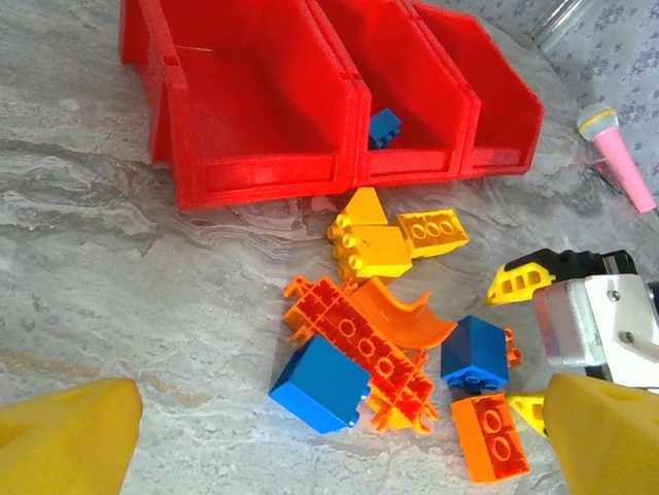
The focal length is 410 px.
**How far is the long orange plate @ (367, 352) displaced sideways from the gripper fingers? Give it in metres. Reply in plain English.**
0.017 metres to the right to line up with the long orange plate @ (367, 352).

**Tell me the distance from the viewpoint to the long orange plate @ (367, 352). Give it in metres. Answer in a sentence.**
I'd say 0.241 metres.

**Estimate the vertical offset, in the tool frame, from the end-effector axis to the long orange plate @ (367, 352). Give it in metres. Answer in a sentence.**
The gripper's vertical error to the long orange plate @ (367, 352), expressed in its own frame, is 0.088 metres down.

